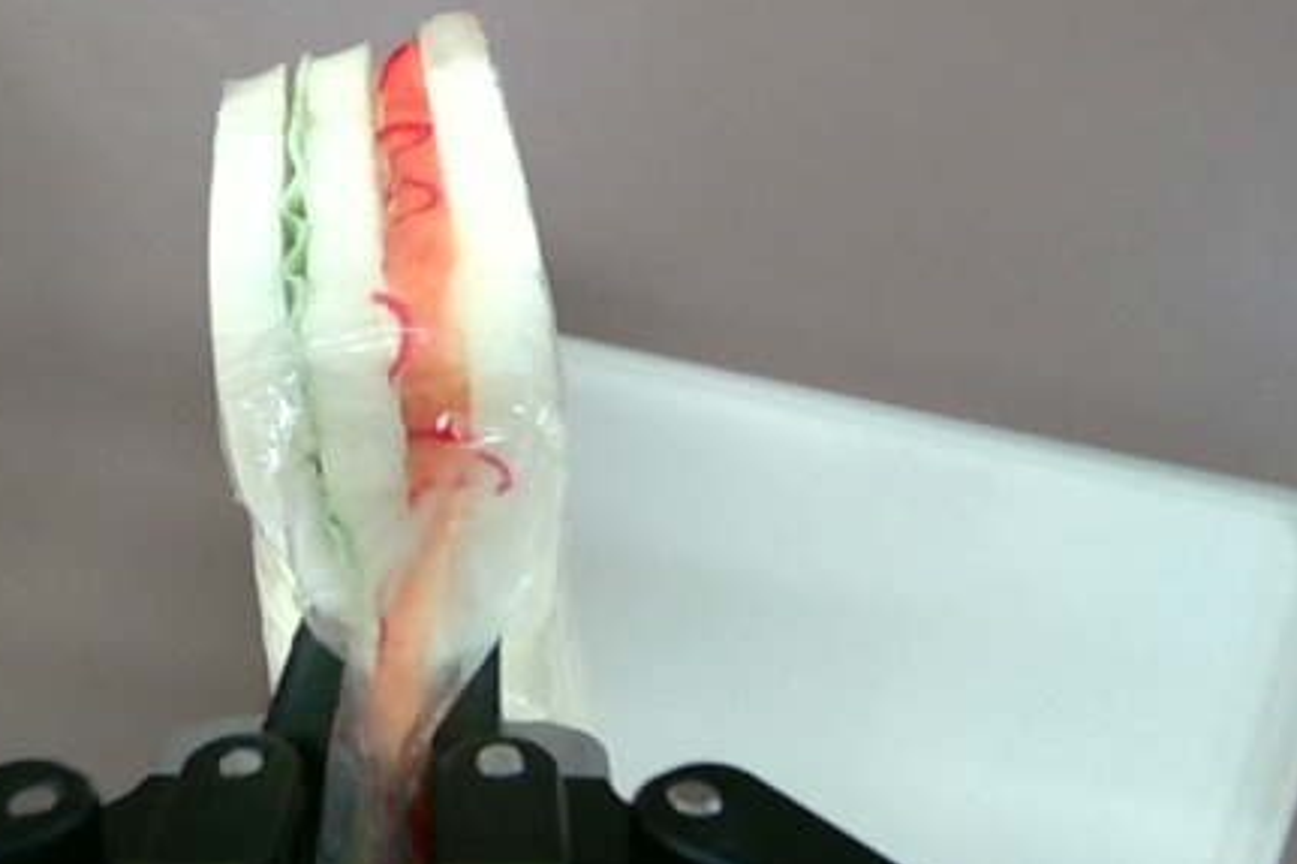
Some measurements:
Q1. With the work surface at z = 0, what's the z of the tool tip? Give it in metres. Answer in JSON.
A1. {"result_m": 0.253}

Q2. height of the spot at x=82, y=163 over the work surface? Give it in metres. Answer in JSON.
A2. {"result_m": 0.000}

